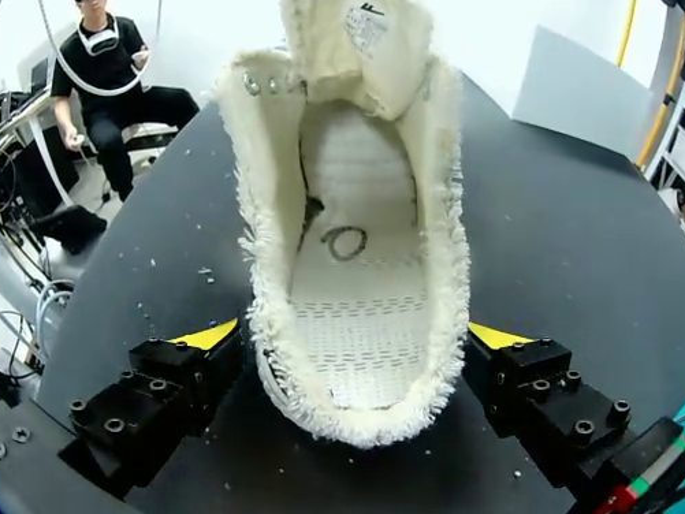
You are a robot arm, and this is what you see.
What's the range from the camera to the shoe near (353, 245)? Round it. Around 6 inches
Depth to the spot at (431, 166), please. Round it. Around 4 inches
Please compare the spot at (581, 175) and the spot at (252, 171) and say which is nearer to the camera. The spot at (252, 171)
